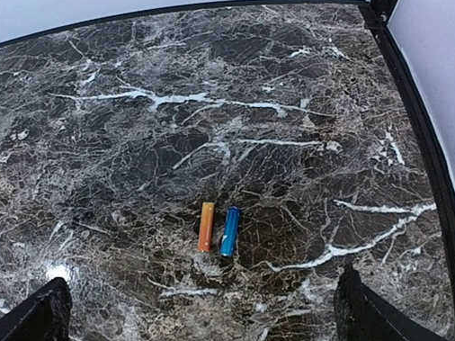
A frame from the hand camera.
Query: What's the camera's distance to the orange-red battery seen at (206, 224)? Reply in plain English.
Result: 0.26 meters or so.
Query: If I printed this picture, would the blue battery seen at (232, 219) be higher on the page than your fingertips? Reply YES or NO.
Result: YES.
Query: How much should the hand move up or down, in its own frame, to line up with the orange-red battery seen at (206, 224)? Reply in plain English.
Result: The gripper should go 0.09 meters down.
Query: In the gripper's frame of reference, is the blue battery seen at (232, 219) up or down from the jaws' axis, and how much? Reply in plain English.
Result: It's 0.08 meters down in the gripper's frame.
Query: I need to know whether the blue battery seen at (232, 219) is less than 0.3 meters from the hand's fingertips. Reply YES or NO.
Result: YES
